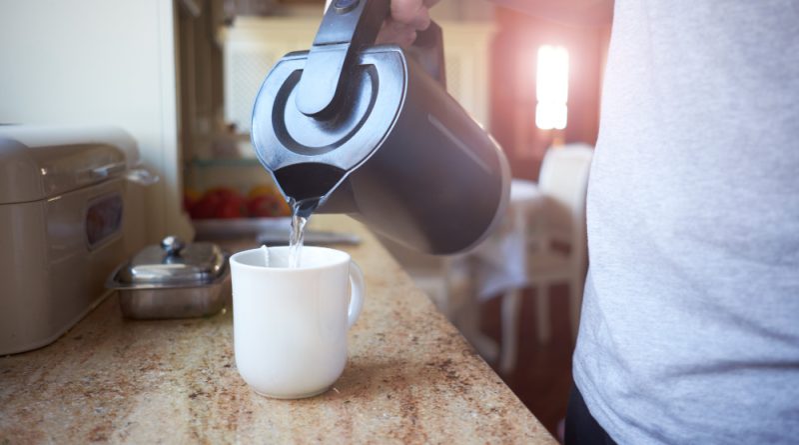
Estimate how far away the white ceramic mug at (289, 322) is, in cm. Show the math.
Endpoints: (288, 246), (288, 399)
Physical span ≈ 12.9 cm
Span in the image = 399 - 246 = 153 px
Focal length ≈ 670 px
Distance = focal length · physical span / span in the image = 670 · 12.9 / 153 = 56.5 cm
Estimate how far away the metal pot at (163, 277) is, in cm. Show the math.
Endpoints: (110, 278), (229, 277)
Physical span ≈ 14.6 cm
Span in the image = √((229 - 110)² + (278 - 277)²) = 119 px
Distance = focal length · physical span / span in the image = 670 · 14.6 / 119 = 82.2 cm
